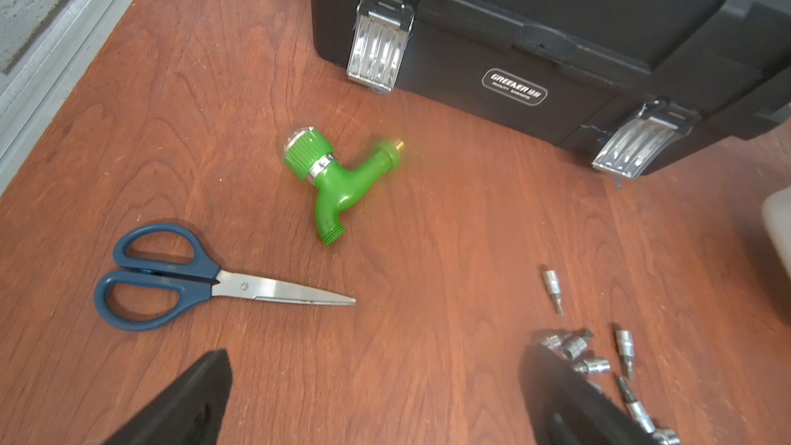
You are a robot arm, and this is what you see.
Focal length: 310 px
Operator: State whether the green pipe fitting at 343,185 appears to the right or left of the fingertips in the image. Format: JSON
Robot: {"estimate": "left"}
Operator: Compared with the black toolbox at 600,21, is the green pipe fitting at 343,185 down or up in the picture? Format: JSON
Robot: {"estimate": "down"}
Operator: To reach the black toolbox at 600,21, which way would the green pipe fitting at 343,185 need to slide across the image, right or left? Format: JSON
Robot: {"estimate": "right"}
